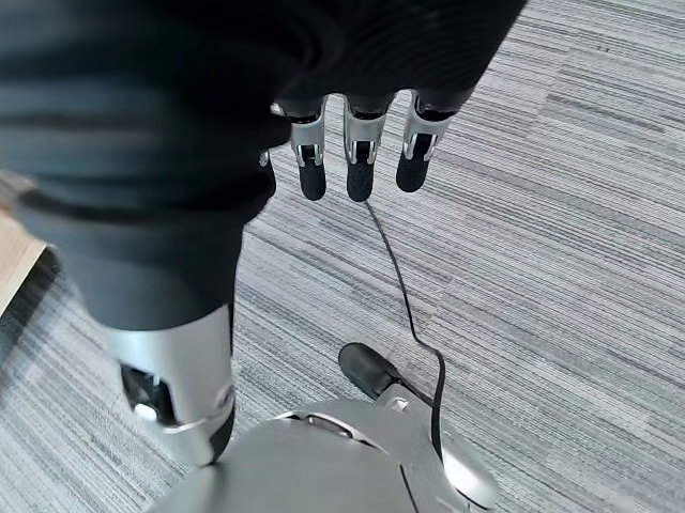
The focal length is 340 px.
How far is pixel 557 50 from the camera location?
66.5 cm

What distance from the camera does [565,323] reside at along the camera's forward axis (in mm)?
545

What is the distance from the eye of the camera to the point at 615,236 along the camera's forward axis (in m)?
0.563

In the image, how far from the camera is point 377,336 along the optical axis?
58.8 centimetres

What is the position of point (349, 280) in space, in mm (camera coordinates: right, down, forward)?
(44, 16, 620)

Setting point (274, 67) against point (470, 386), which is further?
point (470, 386)

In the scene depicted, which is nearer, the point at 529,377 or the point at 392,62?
the point at 392,62

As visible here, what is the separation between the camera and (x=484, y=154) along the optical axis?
639 millimetres

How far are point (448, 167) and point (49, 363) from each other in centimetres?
90.5

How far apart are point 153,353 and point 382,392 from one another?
1.680 feet

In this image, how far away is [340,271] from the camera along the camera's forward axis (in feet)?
2.062

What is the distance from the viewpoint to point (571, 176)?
23.59 inches

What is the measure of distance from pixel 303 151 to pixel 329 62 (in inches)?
3.33

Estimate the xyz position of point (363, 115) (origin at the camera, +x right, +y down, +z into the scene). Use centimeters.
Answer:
(1.6, -6.8, 14.7)

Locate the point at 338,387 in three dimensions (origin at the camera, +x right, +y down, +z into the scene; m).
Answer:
(0.022, 0.198, 0.578)

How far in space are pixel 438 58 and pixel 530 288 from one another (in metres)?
0.586

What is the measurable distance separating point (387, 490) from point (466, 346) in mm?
443

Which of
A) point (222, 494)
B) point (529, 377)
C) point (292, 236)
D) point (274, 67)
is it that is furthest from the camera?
point (292, 236)

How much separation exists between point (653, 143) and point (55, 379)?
4.013 ft

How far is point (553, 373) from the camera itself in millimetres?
532

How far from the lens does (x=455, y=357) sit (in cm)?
56.1

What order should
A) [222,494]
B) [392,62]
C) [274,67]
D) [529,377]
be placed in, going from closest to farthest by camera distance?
[274,67]
[392,62]
[222,494]
[529,377]

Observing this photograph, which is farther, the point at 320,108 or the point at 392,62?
the point at 320,108
